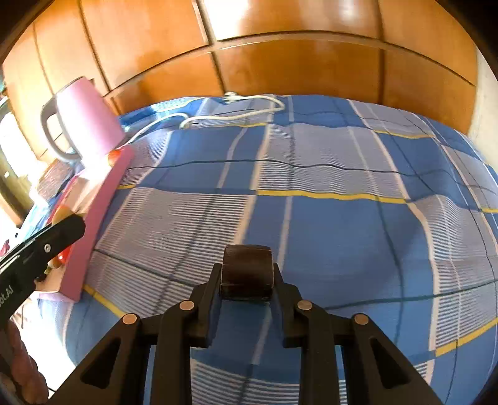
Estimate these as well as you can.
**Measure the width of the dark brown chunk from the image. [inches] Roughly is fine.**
1 in

